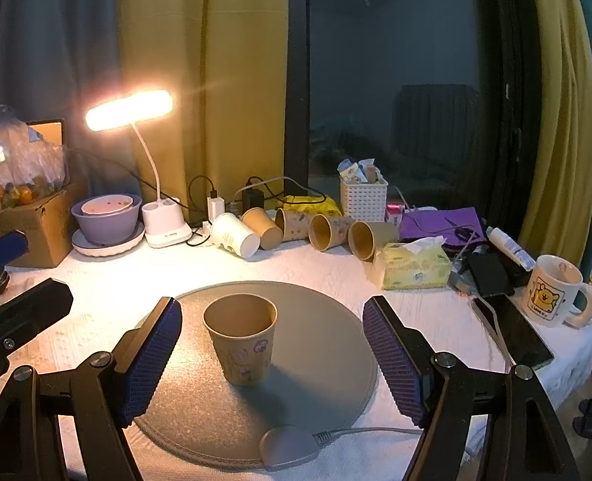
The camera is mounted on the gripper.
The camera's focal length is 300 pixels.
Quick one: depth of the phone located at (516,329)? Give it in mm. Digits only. 328
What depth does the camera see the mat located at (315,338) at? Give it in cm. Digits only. 36.4
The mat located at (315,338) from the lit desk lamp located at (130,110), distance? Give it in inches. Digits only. 18.0
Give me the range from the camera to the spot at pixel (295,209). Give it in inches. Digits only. 25.8
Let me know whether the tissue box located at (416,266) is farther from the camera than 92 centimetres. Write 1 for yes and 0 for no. 0
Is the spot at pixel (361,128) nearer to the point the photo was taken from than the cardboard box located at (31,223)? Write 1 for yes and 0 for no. 0
